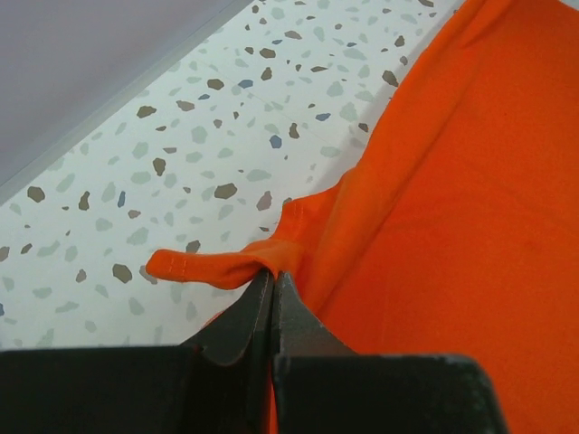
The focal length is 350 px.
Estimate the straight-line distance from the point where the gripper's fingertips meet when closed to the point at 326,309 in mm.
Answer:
144

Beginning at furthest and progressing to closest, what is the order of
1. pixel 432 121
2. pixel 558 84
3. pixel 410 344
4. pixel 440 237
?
1. pixel 558 84
2. pixel 432 121
3. pixel 440 237
4. pixel 410 344

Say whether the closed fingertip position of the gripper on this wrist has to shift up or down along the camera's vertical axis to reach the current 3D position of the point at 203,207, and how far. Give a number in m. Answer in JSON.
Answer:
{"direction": "up", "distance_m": 0.036}

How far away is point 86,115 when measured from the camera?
364 mm

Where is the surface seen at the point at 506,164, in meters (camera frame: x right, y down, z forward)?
(0.204, -0.054, 0.338)

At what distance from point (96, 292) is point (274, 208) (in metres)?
0.17

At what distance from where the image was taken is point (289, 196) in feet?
1.07

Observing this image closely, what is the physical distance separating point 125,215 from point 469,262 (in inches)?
12.01

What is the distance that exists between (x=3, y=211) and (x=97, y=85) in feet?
0.49

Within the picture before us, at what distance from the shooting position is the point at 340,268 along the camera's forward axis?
27.4cm

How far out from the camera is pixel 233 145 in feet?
1.14

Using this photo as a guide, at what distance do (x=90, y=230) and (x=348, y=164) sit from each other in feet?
0.80

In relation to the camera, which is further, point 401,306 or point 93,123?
point 93,123

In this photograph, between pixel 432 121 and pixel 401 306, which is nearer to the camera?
pixel 401 306

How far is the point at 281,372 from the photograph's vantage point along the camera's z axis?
1.27 inches

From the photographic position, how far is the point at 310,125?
0.36 meters

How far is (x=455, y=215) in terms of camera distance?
31.6 centimetres

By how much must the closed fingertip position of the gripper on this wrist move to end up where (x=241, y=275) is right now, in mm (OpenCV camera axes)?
(-16, 0, 8)

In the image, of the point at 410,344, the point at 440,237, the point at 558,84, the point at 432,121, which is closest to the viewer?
the point at 410,344

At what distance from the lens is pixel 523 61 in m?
0.38

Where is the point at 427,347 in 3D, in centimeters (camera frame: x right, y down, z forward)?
(10.3, 10.0, 27.4)

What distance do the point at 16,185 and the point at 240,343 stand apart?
1.187ft

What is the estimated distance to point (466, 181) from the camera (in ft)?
1.08

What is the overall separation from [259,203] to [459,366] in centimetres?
29.4

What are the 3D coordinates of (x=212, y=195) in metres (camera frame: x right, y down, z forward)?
(-0.076, -0.022, 0.324)

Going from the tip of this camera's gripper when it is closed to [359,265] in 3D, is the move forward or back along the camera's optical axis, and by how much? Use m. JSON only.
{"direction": "forward", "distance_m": 0.147}

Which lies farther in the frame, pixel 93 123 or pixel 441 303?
pixel 93 123
